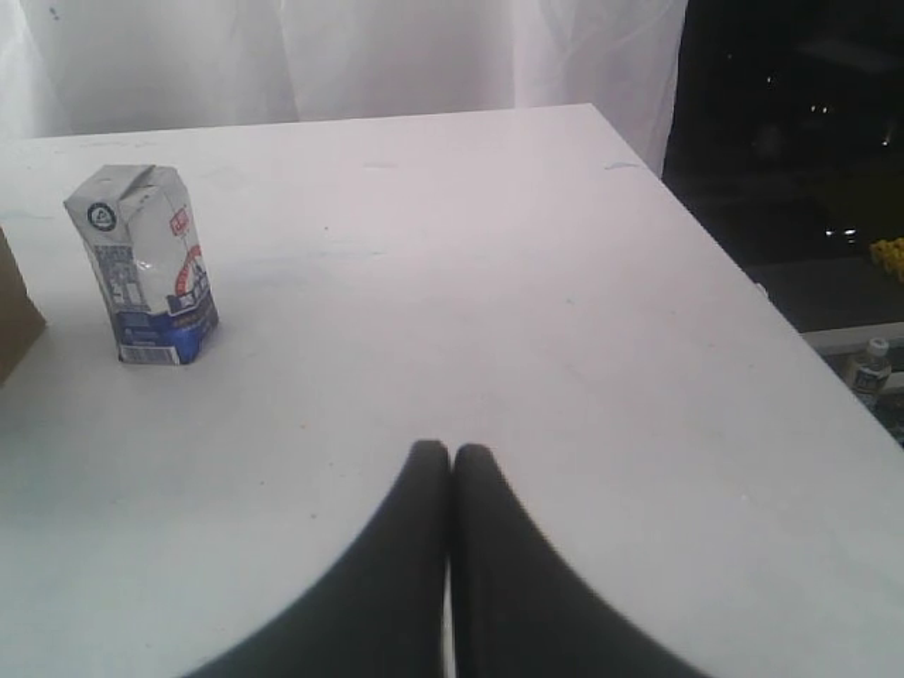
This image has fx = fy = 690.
| the carton depth | 363 mm |
| the carton end-to-end length | 113 mm |
